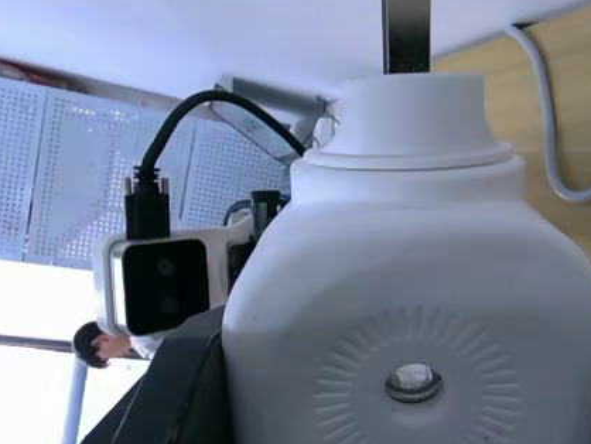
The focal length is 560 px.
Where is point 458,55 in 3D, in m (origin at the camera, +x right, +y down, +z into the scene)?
(0.170, -0.172, 0.563)

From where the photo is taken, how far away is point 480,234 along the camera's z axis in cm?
7.1

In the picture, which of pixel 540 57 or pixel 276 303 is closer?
pixel 276 303

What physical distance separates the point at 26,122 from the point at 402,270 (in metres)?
1.46

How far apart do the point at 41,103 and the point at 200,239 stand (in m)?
1.26

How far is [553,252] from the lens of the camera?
72mm

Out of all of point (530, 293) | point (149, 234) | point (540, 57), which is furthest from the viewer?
point (540, 57)

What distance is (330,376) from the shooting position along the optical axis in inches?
3.05

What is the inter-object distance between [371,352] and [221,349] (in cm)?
2.2

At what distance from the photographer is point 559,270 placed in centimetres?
7.1

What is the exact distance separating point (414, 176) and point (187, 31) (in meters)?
0.71

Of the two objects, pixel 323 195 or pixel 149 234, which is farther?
pixel 149 234

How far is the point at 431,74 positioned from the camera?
0.07 m

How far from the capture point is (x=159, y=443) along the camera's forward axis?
0.200 ft

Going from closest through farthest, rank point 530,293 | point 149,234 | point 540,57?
point 530,293, point 149,234, point 540,57

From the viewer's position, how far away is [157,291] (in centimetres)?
25.0

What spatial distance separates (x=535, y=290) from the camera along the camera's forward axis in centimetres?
7.1

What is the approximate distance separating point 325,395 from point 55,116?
4.721 feet

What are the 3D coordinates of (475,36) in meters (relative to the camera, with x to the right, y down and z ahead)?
(0.173, -0.179, 0.520)

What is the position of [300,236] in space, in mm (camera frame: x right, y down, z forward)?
(1, 2, 77)

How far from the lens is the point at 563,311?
71 mm

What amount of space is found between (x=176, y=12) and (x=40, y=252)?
37.94 inches
